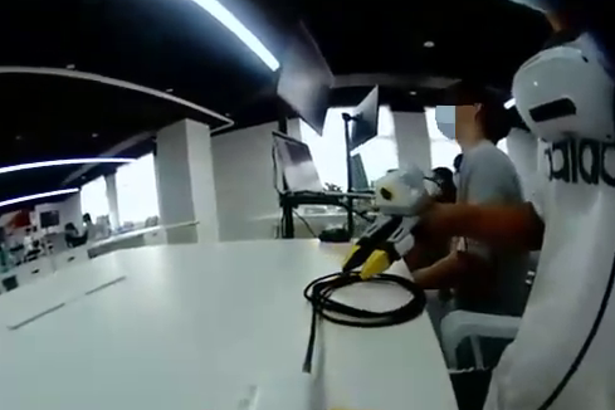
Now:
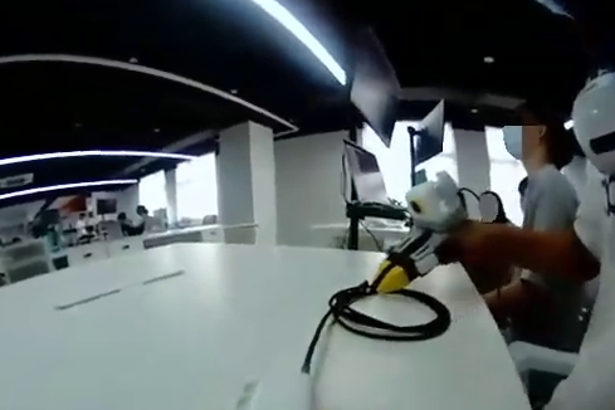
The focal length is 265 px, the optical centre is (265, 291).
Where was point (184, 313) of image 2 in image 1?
[124, 316]
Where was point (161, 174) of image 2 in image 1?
[101, 180]
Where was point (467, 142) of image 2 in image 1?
[406, 124]
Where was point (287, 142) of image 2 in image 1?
[223, 137]
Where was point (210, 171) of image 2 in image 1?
[149, 172]
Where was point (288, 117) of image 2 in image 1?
[224, 112]
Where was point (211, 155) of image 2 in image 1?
[150, 156]
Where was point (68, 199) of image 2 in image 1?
[12, 215]
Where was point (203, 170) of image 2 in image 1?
[142, 172]
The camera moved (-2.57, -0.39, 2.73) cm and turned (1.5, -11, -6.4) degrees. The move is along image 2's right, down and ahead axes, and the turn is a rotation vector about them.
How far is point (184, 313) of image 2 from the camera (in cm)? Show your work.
Match in image 1: (124, 316)
Lens distortion: too large to triangulate
Estimated depth ≈ 32.0 cm
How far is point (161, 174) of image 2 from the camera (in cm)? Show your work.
Match in image 1: (101, 180)
Lens distortion: too large to triangulate
Estimated depth ≈ 574.3 cm
